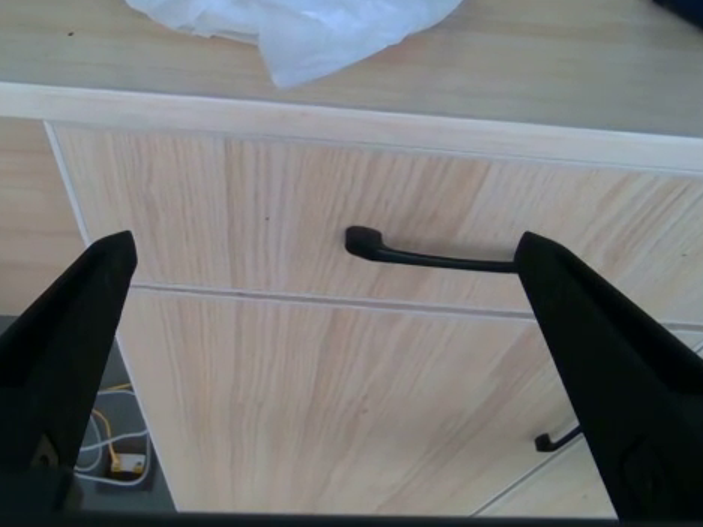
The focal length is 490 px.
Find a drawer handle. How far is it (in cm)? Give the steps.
Position in the image: (429, 255)
Edges: (344, 238), (489, 272)
Size in the image = √((489 - 344)² + (272 - 238)²) = 149 px
Actual size ≈ 9.2 cm
Depth = focal length · actual size / size in the image = 490 · 9.2 / 149 = 30.3 cm
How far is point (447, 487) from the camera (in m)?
0.62
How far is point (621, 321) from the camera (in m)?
0.10
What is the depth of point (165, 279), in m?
0.34
